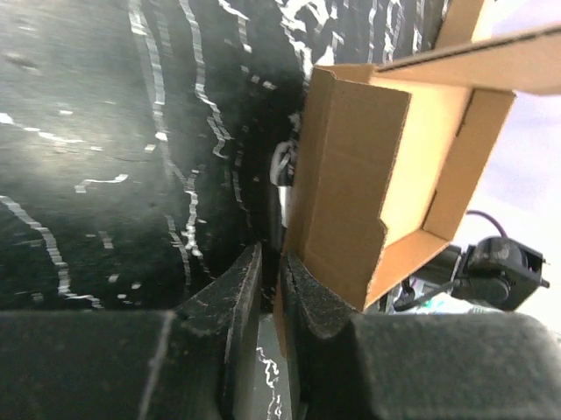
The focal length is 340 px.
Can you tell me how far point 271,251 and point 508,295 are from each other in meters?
0.37

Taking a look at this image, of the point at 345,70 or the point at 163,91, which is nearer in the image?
the point at 163,91

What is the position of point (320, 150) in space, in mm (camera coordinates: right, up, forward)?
(17, 22, 124)

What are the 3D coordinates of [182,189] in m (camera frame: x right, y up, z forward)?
(-0.031, 0.008, 0.115)

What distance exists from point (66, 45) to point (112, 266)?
0.193 ft

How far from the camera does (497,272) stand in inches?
15.95

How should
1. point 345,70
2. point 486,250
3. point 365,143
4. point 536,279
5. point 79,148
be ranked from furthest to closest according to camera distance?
point 486,250 → point 536,279 → point 345,70 → point 365,143 → point 79,148

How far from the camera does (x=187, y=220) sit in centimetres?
12.1

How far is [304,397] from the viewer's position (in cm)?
6.7

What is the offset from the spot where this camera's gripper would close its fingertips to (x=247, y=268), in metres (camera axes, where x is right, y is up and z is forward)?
(-0.007, 0.000, -0.033)

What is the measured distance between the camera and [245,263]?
0.12m

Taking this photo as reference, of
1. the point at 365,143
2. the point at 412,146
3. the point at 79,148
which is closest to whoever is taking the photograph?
the point at 79,148

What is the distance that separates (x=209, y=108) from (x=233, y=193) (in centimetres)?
3.6

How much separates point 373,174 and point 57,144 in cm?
8.6

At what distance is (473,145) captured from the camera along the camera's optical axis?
0.914ft

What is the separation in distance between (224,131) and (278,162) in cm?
3.9

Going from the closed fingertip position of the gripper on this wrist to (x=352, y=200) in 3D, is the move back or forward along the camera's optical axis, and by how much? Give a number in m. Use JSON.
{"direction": "back", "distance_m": 0.035}

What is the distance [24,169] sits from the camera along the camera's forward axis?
2.97 inches

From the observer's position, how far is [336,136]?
0.379 feet

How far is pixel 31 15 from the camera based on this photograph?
0.07 m

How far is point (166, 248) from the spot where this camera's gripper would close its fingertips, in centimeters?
4.8

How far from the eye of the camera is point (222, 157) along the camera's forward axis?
12.7cm

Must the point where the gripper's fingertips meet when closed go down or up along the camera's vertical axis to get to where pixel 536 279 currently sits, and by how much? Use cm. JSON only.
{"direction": "down", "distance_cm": 5.8}

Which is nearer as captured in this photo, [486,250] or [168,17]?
[168,17]

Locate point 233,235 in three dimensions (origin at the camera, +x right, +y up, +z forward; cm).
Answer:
(-1.7, -1.0, 14.5)

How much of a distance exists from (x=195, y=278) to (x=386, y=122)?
88 mm

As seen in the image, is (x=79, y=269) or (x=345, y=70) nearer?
(x=79, y=269)
